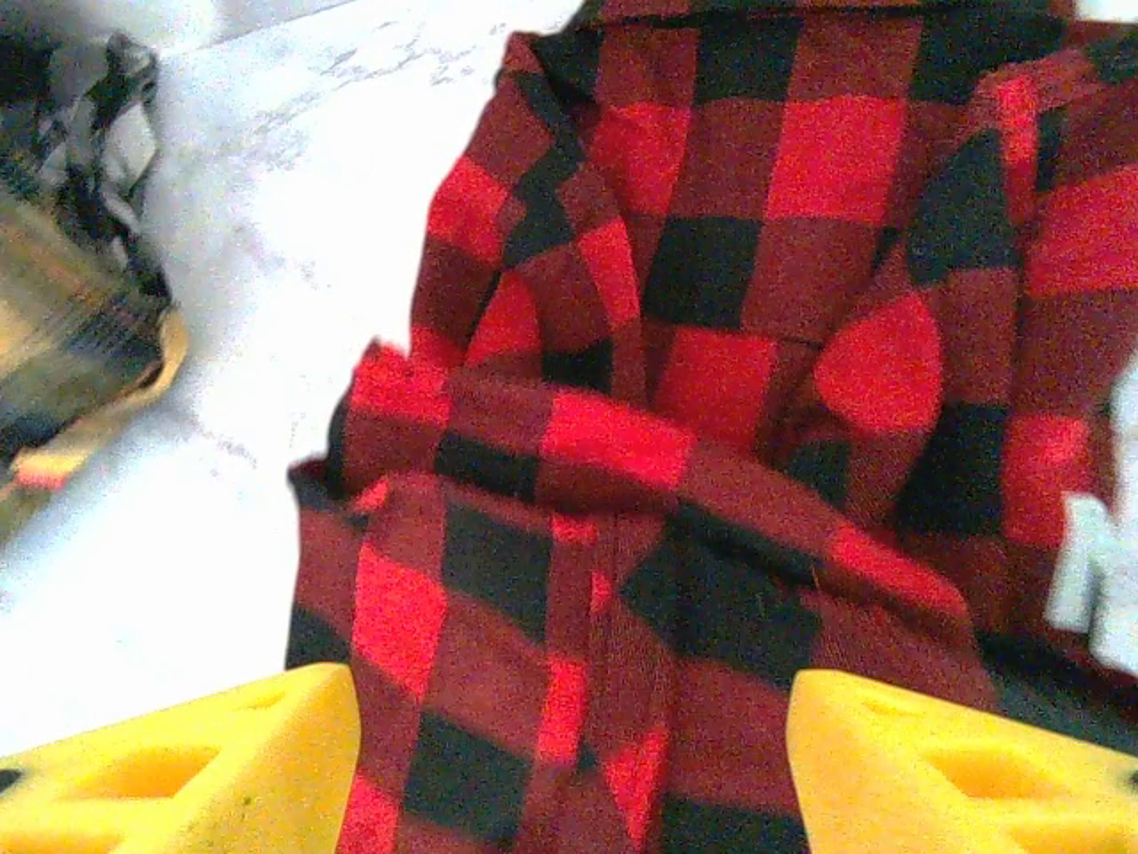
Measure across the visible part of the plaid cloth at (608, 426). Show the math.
Real span ≈ 23.2 cm
Edges: (333, 426), (1105, 426)
Span in pixels = 1105 − 333 = 772 px
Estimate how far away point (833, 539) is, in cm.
16.7
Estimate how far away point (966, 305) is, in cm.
19.8
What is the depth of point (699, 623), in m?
0.190
